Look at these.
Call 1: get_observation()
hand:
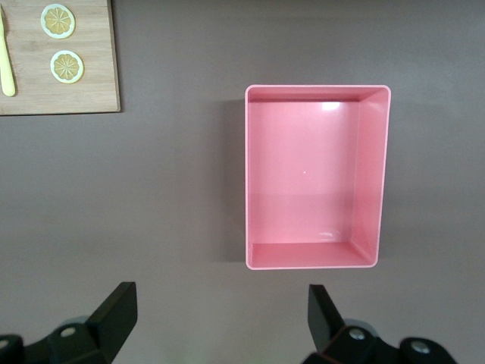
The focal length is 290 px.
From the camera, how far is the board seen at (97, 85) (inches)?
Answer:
21.6
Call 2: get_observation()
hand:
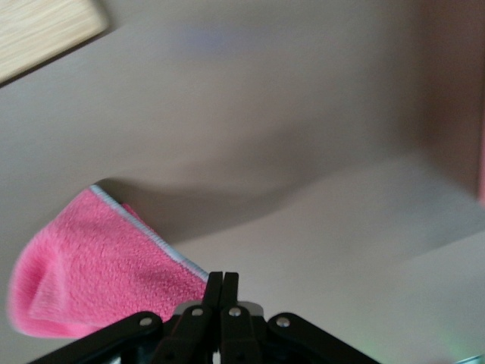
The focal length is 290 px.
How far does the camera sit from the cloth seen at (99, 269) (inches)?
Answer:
8.1
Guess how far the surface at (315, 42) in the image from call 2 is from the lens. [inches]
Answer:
8.0
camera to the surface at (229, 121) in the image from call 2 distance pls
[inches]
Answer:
8.7
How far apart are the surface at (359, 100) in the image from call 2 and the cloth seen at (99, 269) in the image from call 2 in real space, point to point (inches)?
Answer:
9.1
